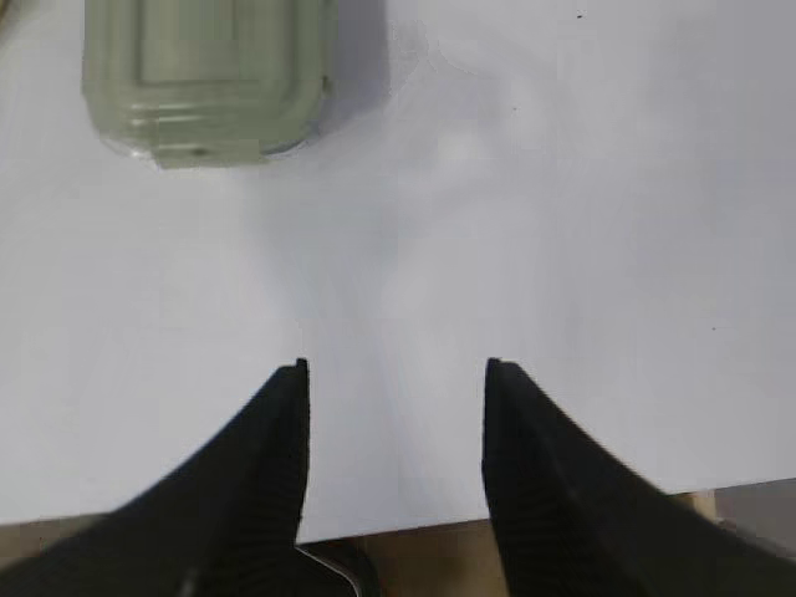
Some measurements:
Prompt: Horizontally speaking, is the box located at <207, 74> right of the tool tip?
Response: no

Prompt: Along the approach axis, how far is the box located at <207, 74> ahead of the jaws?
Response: approx. 17.2 centimeters

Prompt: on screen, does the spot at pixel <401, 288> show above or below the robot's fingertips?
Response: above

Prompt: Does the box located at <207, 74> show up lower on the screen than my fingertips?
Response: no

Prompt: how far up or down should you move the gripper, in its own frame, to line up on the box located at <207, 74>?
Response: up: 4.4 centimeters

